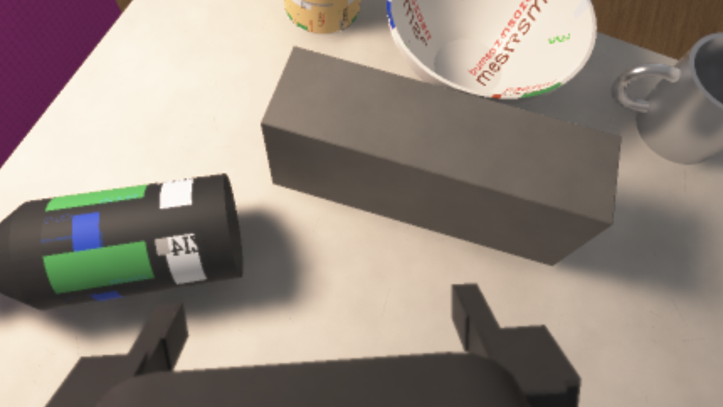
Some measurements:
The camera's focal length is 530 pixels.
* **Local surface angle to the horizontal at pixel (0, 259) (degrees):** 37
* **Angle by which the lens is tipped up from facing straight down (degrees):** 23
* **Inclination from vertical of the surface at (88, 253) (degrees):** 63
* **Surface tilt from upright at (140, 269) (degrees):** 37
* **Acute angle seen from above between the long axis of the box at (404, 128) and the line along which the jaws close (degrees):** 20
